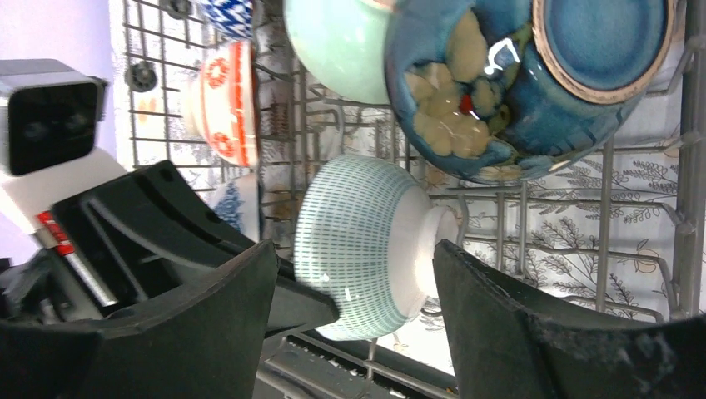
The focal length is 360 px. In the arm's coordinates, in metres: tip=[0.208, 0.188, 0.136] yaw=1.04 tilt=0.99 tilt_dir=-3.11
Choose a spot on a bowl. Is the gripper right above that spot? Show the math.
Bowl: pixel (518, 75)
Where the gripper would land: (387, 239)
Offset right in the image ≈ 0.056 m
Offset up in the image ≈ 0.065 m
Image right, in the arm's axes = (cos(yaw), sin(yaw)) = (cos(1.04), sin(1.04)) = (0.506, 0.862)
Image up, in the arm's axes = (-sin(yaw), cos(yaw)) = (-0.862, 0.506)
Move = offset right * image right + offset up * image up = 0.056 * (0.506, 0.862) + 0.065 * (-0.862, 0.506) = (-0.028, 0.081) m
Goal = tip + move = (0.208, 0.188) + (-0.028, 0.081) = (0.180, 0.269) m
Distance to move = sqrt((-0.028)^2 + 0.081^2) = 0.086 m
Lined up (within 0.02 m)? 0.086 >= 0.02, so no
